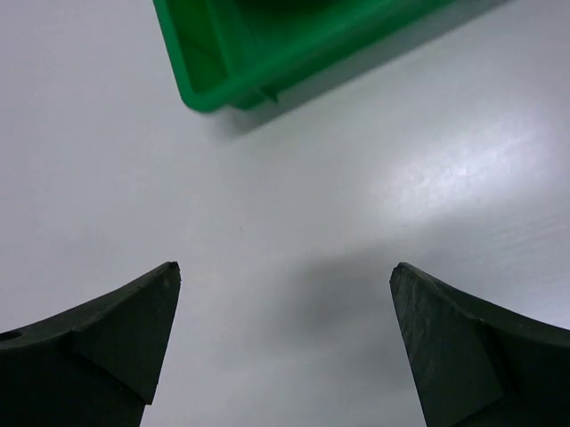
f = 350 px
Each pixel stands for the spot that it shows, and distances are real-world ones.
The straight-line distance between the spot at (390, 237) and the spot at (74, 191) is 33.0 cm.
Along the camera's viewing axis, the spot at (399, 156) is 24.4 cm out.
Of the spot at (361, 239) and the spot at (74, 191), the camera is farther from the spot at (74, 191).
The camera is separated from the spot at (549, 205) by 21.1 cm.
